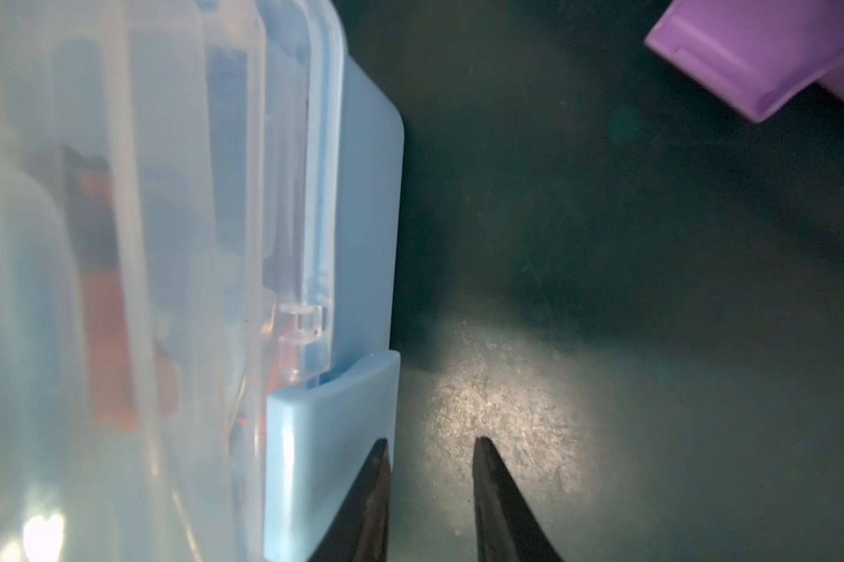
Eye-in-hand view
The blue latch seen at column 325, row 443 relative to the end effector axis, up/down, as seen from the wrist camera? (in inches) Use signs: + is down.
-0.5
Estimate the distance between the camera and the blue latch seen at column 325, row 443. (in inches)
3.4
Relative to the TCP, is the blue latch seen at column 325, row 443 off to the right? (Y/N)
N.
